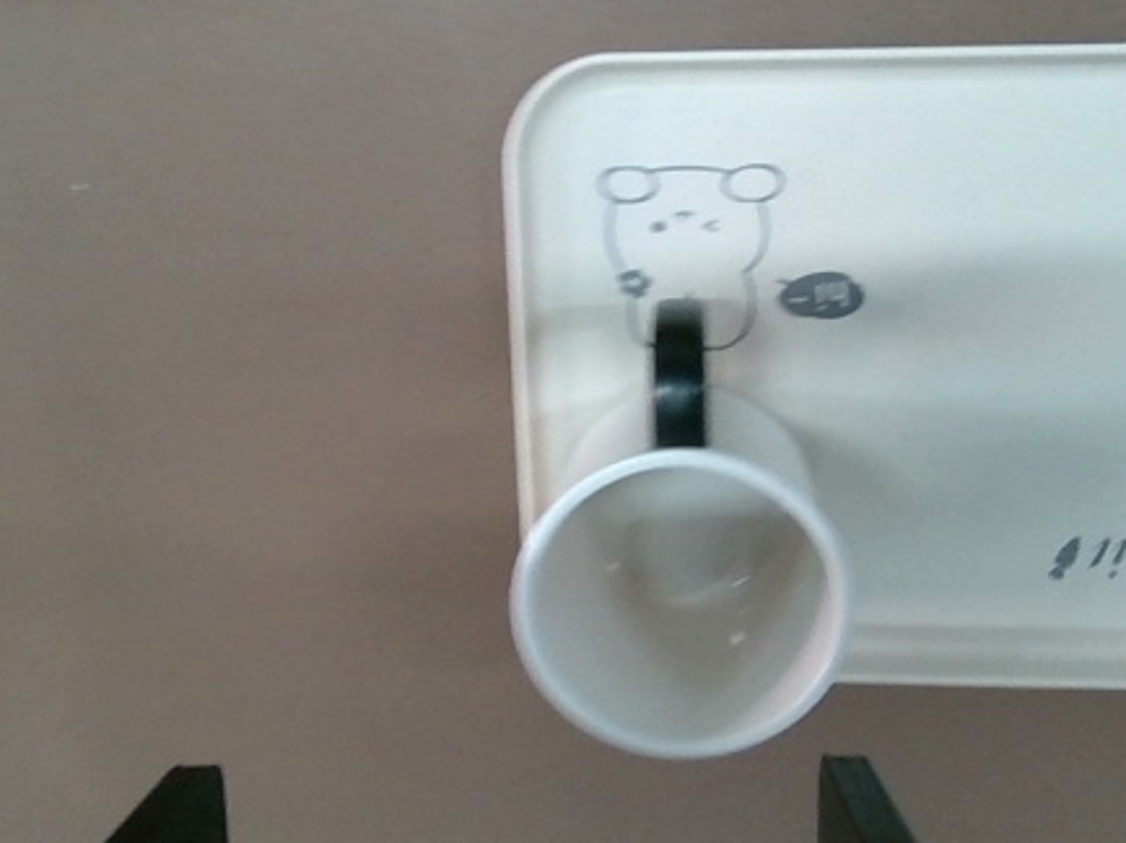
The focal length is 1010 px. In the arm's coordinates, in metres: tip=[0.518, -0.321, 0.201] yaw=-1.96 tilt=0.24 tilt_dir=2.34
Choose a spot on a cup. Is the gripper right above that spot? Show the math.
Cup: pixel (678, 592)
Going straight down, the gripper lands at: (605, 461)
Offset right in the image ≈ 0.022 m
Offset up in the image ≈ -0.070 m
Image right, in the arm's axes = (cos(yaw), sin(yaw)) = (cos(-1.96), sin(-1.96)) = (-0.379, -0.925)
Image up, in the arm's axes = (-sin(yaw), cos(yaw)) = (0.925, -0.379)
Move = offset right · image right + offset up · image up = 0.022 · (-0.379, -0.925) + (-0.070) · (0.925, -0.379) = (-0.073, 0.006) m
New position = tip + move = (0.518, -0.321) + (-0.073, 0.006) = (0.445, -0.315) m
Distance to move = √((-0.073)² + 0.006²) = 0.073 m
Lined up (within 0.02 m)? 0.073 ≥ 0.02, so no
